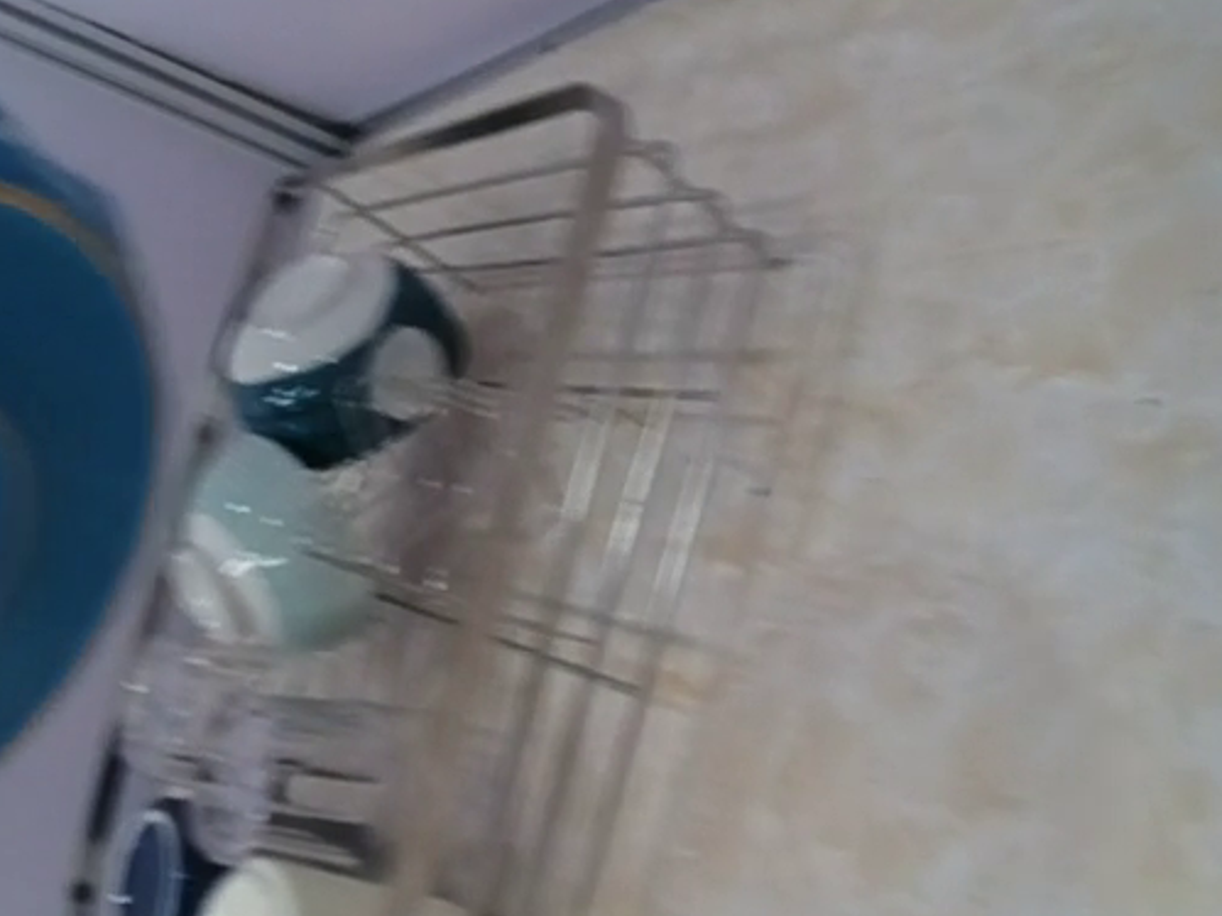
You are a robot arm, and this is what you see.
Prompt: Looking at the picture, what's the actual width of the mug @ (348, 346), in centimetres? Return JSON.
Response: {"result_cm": 10.3}

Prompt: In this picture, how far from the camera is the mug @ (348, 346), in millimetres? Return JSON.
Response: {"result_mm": 543}

